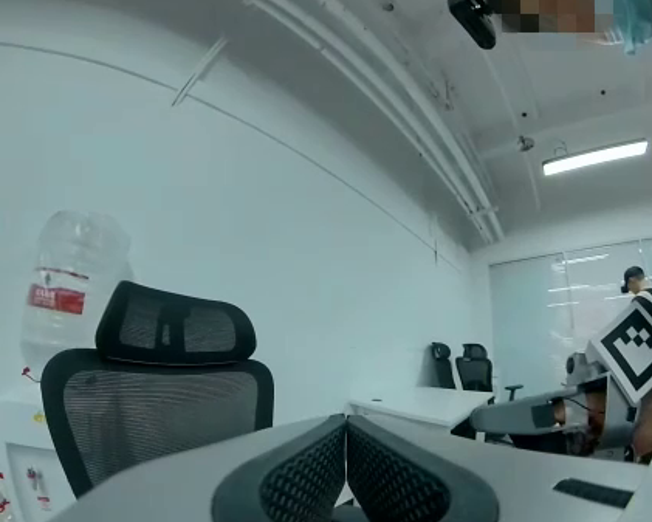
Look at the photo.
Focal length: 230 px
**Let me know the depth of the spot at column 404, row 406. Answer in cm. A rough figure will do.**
About 109 cm.

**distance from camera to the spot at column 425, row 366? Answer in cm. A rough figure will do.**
About 184 cm.

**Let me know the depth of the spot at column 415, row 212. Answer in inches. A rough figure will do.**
About 93 in.

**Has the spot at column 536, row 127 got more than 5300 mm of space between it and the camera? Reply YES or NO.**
NO.

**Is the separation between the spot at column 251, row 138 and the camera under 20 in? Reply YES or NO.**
NO.

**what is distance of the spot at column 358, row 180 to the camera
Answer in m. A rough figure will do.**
About 1.83 m.

